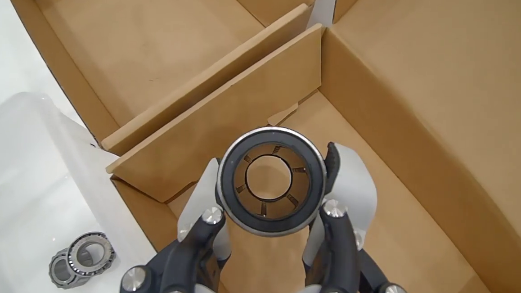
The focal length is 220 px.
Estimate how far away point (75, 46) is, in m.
0.245
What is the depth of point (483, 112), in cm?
13.6
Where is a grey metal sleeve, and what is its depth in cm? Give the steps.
Pixel: (229, 181)
Endpoints: (264, 236), (278, 127)
Size in pixels = sqrt((278 - 264)^2 + (236 - 127)^2) = 110 px
Real size ≈ 5.5 cm
Distance = focal length * real size / size in pixels = 220 * 5.5 / 110 = 11.0 cm
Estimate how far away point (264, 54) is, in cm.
18.5
